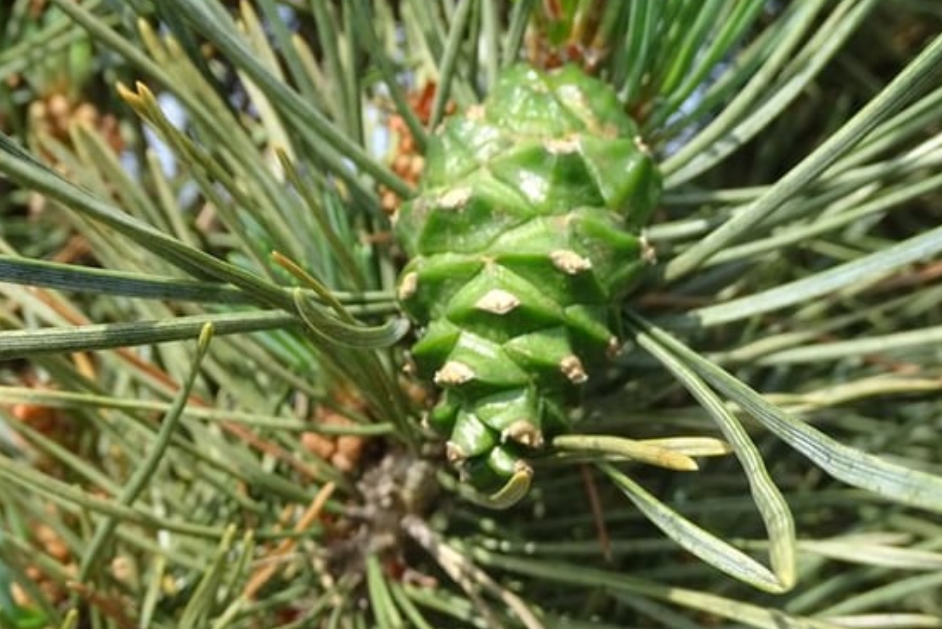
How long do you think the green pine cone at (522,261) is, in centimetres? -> 3.7 centimetres, roughly.
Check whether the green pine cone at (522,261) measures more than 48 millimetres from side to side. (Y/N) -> N.
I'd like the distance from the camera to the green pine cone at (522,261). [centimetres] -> The camera is 15.9 centimetres from the green pine cone at (522,261).
